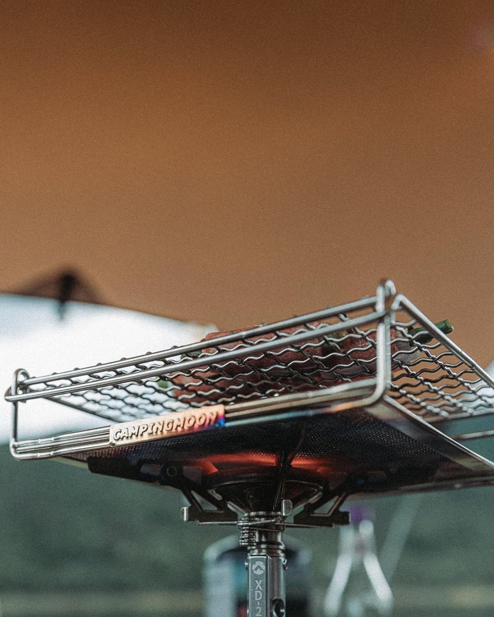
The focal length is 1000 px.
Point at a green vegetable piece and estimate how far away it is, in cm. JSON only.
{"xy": [427, 334], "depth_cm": 66.3}
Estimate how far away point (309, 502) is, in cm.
76.9
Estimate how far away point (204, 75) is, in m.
0.903
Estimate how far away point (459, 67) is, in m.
0.890
